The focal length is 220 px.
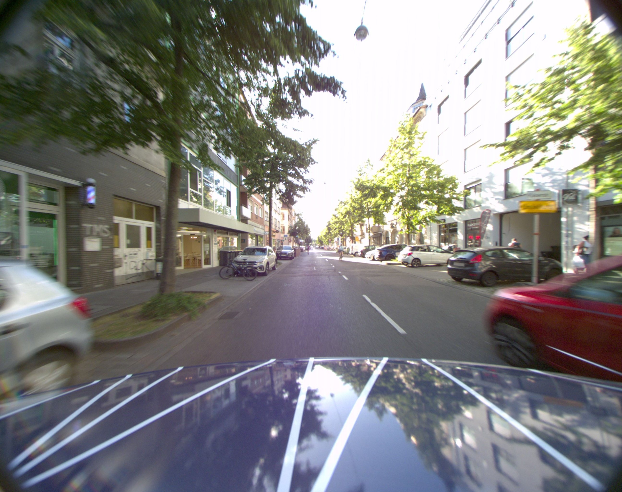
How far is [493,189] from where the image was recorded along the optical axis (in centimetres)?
1515

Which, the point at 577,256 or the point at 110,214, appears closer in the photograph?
the point at 110,214

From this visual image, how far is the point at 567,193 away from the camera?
10.0 m

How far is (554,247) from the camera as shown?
1515cm

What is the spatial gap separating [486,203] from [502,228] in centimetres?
207

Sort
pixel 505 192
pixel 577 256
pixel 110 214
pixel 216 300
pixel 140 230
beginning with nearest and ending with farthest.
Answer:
pixel 216 300, pixel 110 214, pixel 140 230, pixel 577 256, pixel 505 192

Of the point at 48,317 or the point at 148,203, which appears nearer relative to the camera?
the point at 48,317

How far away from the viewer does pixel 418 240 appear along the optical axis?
2580 cm

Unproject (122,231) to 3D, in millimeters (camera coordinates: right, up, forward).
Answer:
(-6812, 601, 7847)

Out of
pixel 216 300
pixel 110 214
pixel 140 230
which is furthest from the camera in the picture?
pixel 140 230

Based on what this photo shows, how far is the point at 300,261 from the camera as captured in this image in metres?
22.3

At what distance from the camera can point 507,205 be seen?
45.9 ft

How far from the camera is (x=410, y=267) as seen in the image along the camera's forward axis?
50.7 feet

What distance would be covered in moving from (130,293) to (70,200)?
10.2 feet

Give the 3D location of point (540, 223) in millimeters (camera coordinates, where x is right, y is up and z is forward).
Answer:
(15721, 1733, 15057)

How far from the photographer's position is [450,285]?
9.27 metres

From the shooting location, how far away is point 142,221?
371 inches

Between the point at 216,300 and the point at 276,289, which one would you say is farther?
the point at 276,289

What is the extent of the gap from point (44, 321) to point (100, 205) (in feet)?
21.4

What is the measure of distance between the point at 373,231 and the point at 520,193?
27281 millimetres

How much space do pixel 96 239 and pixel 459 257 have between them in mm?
12693

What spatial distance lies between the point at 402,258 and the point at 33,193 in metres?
16.9

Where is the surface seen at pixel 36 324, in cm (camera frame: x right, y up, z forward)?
(-255, -70, 202)
